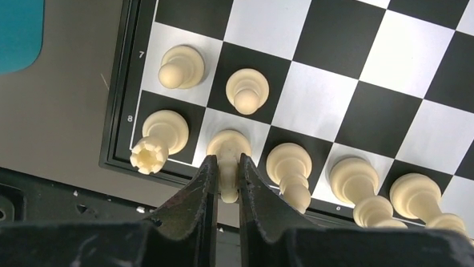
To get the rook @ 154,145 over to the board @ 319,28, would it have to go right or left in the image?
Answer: right
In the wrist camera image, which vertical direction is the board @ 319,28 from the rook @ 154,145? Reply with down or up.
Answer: up
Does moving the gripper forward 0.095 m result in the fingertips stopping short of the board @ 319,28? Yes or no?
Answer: No.
